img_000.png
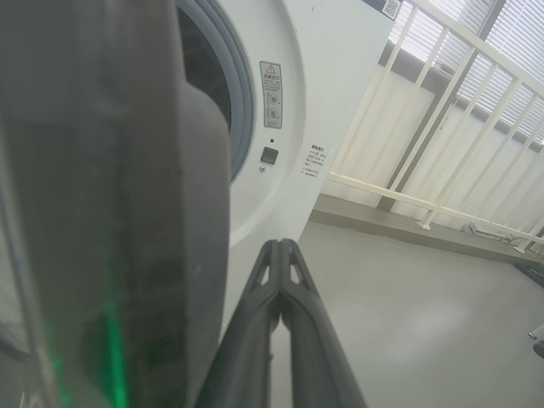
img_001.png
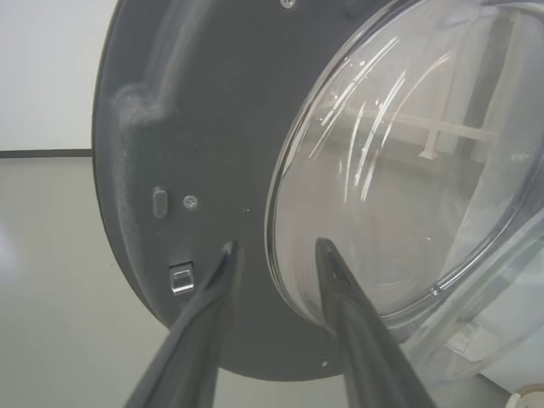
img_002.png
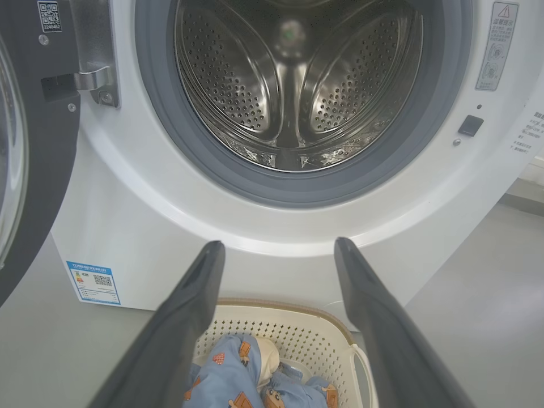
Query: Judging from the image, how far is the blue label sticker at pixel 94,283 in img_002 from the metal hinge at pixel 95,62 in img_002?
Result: Roughly 13.4 inches.
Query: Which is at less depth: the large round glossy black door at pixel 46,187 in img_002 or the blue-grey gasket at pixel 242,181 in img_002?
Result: The large round glossy black door.
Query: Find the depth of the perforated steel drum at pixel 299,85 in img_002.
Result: Roughly 22.3 inches.
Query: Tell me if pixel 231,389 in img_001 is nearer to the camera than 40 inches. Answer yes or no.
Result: Yes.
